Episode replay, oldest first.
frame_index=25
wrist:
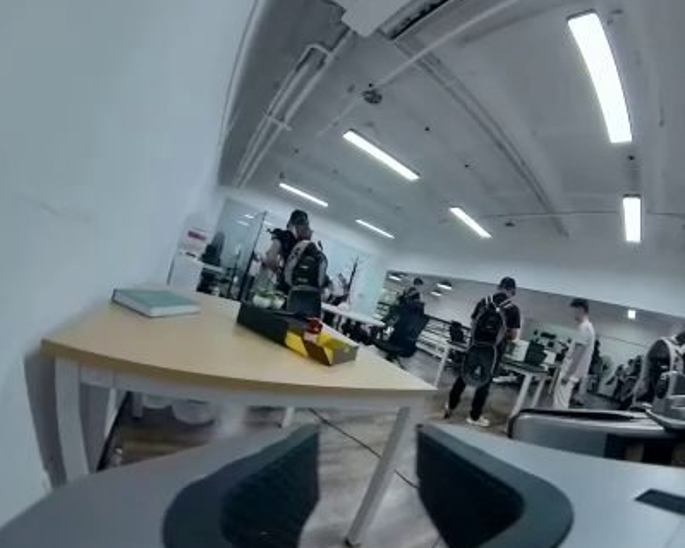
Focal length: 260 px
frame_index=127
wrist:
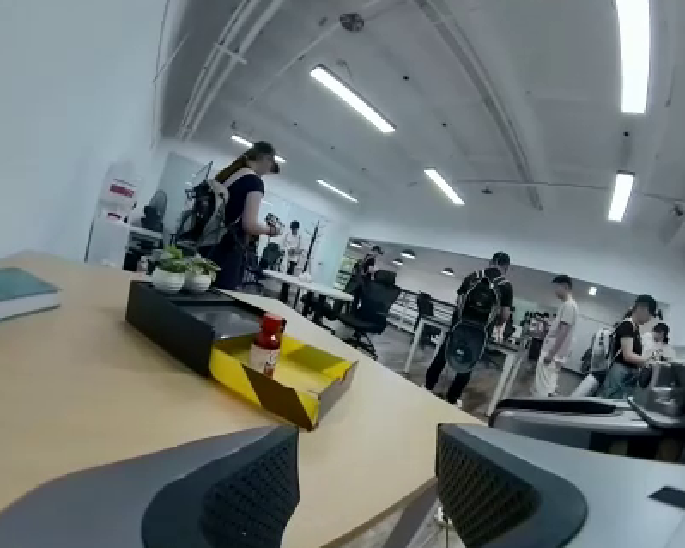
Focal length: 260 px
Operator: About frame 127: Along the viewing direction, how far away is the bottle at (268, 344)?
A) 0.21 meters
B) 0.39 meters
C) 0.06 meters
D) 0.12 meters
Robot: B)
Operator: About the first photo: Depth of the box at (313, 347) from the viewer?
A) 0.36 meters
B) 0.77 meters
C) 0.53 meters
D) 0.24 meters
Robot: B)
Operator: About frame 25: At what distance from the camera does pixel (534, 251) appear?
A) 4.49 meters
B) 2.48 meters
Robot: A)
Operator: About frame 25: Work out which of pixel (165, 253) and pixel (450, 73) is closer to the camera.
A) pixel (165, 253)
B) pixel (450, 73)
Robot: A)
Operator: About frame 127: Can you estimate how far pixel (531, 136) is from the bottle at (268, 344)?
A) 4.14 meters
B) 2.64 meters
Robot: A)
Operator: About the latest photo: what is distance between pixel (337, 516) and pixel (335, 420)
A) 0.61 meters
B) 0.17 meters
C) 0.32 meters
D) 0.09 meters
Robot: B)
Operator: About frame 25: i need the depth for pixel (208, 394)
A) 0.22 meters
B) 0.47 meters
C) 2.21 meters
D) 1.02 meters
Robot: B)
